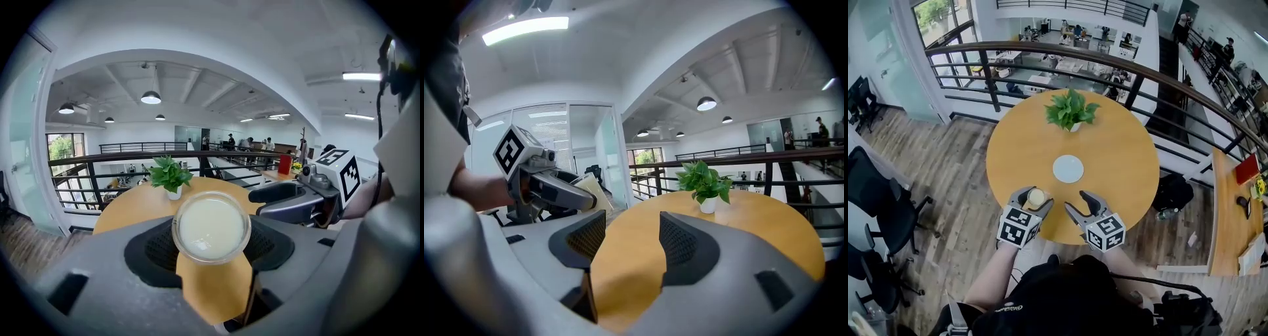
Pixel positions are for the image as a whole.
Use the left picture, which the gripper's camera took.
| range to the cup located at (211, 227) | 68 mm |
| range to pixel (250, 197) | 187 mm |
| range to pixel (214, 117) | 6479 mm |
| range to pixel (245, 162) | 4213 mm |
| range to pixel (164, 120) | 5448 mm |
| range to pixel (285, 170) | 1226 mm |
